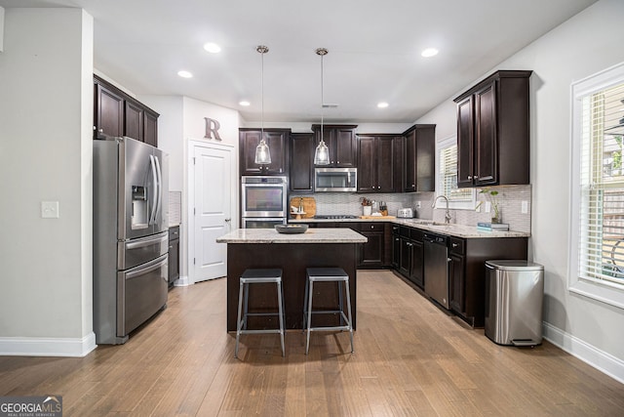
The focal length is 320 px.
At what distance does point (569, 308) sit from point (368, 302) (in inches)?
78.3

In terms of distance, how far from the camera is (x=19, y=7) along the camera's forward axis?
2576 mm

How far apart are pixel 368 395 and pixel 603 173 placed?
2393 mm

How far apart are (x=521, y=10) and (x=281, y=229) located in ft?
8.86

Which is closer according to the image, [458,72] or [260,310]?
[260,310]

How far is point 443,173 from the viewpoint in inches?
207

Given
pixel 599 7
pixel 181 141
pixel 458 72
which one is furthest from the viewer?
pixel 181 141

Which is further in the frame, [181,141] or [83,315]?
[181,141]

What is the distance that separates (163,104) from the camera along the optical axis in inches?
189

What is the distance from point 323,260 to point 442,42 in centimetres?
239

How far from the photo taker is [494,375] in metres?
2.32

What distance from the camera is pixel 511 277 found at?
110 inches

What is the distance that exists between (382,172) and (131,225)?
4437 millimetres

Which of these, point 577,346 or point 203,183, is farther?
point 203,183

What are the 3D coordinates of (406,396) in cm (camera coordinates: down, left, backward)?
(119, -60, -206)

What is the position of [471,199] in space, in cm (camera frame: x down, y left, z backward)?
(-12, -215, -438)

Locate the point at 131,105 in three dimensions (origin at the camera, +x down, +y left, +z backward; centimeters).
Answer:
(-120, 213, -381)

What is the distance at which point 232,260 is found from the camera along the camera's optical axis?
309 cm

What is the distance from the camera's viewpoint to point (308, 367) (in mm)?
2412

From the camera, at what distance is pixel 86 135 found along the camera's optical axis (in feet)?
8.75

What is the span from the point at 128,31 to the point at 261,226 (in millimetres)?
3260

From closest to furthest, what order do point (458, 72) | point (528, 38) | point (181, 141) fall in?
point (528, 38)
point (458, 72)
point (181, 141)

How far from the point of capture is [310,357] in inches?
101
